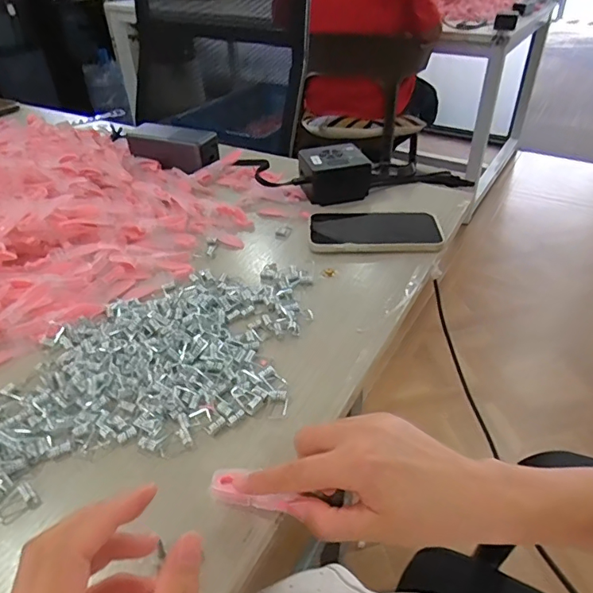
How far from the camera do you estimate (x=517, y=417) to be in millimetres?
1336

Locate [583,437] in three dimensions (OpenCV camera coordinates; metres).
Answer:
(0.777, 0.381, 1.316)

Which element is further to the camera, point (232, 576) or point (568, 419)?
point (568, 419)

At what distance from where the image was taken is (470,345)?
4.824 feet

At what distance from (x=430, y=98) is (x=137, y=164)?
1442 millimetres

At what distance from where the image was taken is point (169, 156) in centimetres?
66.6

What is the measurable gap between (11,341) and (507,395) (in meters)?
1.309

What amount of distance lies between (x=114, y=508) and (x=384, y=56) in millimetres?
1357

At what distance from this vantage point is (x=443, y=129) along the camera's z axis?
2.302 metres

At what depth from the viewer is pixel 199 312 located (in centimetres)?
43.5

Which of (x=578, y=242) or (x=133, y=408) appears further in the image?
(x=578, y=242)

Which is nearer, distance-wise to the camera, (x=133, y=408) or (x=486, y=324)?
(x=133, y=408)

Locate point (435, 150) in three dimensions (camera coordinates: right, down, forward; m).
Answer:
(0.625, -0.657, 2.193)

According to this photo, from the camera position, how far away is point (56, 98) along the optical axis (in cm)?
242.3

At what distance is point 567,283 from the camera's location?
166.1cm

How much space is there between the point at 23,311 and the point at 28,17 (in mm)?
2501

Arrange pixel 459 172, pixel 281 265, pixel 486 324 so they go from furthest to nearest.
pixel 459 172 > pixel 486 324 > pixel 281 265

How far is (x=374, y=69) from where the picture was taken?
4.414 feet

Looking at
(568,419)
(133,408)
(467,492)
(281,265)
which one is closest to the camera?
(467,492)

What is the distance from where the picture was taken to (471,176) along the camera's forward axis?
2037mm

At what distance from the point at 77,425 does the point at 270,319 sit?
0.572ft

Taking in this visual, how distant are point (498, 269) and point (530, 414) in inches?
21.59

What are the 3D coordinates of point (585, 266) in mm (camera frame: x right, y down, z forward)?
(1039, -107, 1750)
